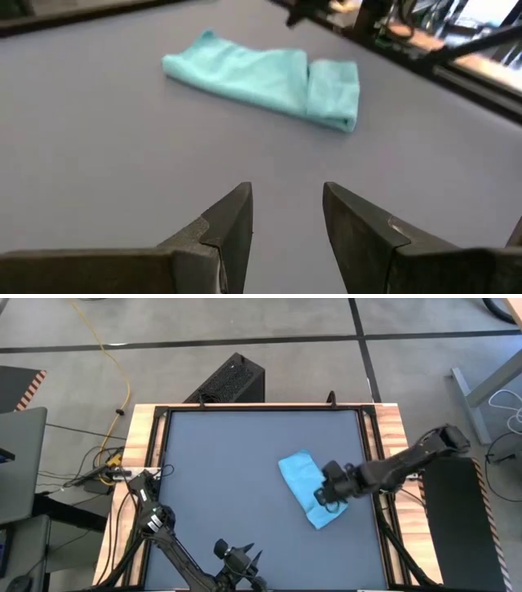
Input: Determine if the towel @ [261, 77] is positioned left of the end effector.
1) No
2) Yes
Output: 2) Yes
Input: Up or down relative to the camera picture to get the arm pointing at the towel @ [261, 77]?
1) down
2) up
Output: 2) up
